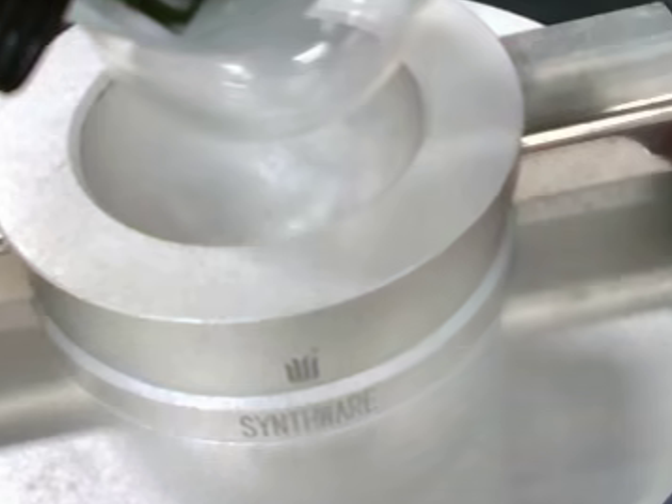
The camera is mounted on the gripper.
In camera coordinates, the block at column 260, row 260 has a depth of 15 centimeters.
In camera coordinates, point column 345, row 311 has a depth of 15 centimeters.
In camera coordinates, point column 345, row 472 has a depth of 16 centimeters.
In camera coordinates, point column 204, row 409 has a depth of 16 centimeters.
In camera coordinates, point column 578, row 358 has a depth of 17 centimeters.
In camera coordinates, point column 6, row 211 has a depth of 16 centimeters.
